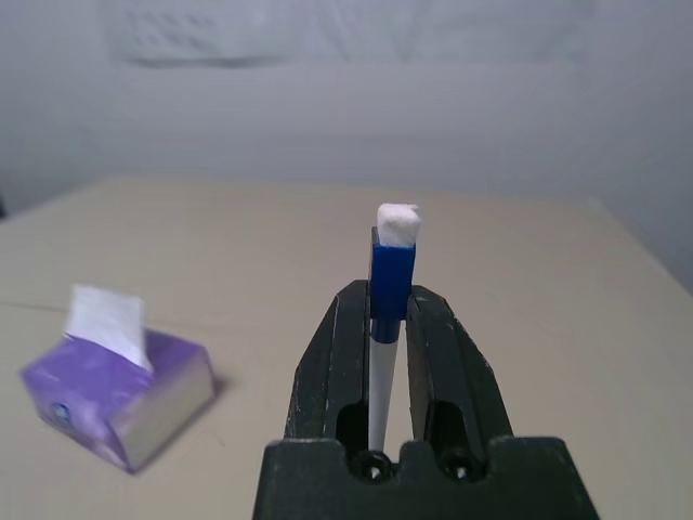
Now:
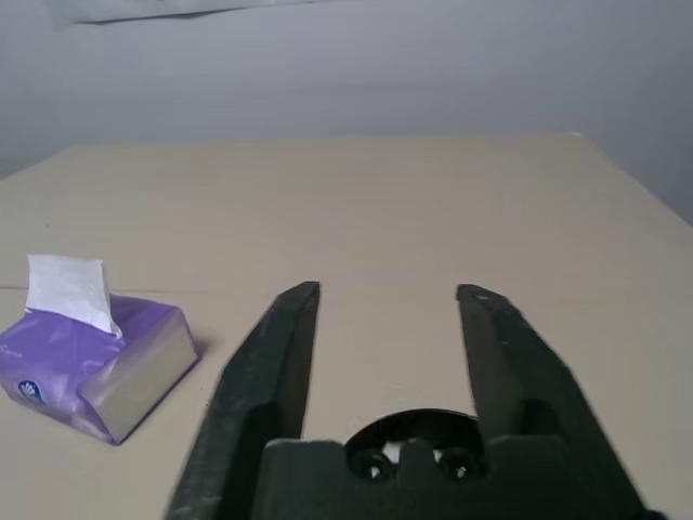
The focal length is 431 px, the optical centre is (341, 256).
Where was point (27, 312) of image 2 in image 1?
[67, 338]
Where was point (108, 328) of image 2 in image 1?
[139, 361]
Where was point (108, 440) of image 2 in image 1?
[125, 468]
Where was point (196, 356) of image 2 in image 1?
[213, 395]
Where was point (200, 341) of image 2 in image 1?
[220, 380]
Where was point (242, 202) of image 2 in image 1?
[267, 243]
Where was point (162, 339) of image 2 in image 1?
[186, 376]
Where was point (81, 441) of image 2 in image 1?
[100, 466]
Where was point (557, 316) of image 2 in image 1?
[563, 388]
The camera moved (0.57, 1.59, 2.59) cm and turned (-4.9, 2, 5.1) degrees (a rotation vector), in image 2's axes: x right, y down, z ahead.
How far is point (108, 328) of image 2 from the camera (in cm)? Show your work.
In image 1: (139, 361)
Lens distortion: small
Without the rotation = (139, 361) rotated by (4.9, -2, -5.1) degrees = (133, 342)
Shift in x = 133 − 108 = 25 px
Pixels from centre = 133 − 341 = -208 px
Depth = (focal length × move right − pixels from centre × move ahead) ÷ shift = (431 × 0.57 − (-208) × 2.59) ÷ 25 = (245.67 − (-538.72)) ÷ 25 = 784.39 ÷ 25 = 31.4 cm
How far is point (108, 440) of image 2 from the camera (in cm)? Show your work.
In image 1: (125, 468)
Lens distortion: small
Without the rotation = (125, 468) rotated by (4.9, -2, -5.1) degrees = (133, 445)
Shift in x = 133 − 108 = 25 px
Pixels from centre = 133 − 341 = -208 px
Depth = (focal length × move right − pixels from centre × move ahead) ÷ shift = (431 × 0.57 − (-208) × 2.59) ÷ 25 = (245.67 − (-538.72)) ÷ 25 = 784.39 ÷ 25 = 31.4 cm
